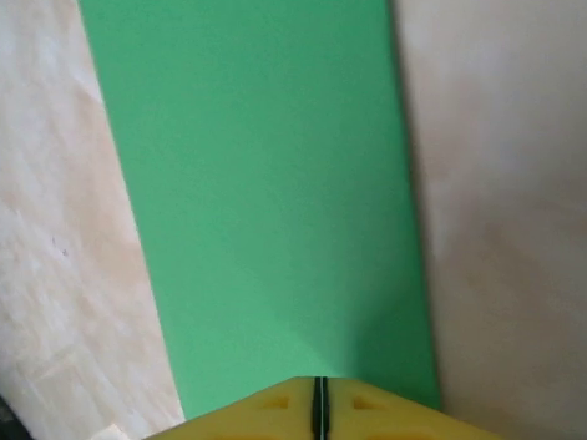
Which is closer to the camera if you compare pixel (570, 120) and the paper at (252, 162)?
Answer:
pixel (570, 120)
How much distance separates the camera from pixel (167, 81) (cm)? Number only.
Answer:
11.7
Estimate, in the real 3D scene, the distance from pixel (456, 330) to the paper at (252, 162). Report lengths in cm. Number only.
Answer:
5.2
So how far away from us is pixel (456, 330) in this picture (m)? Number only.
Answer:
0.081
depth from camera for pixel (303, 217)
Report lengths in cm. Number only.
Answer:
9.7
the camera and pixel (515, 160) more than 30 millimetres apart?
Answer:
yes
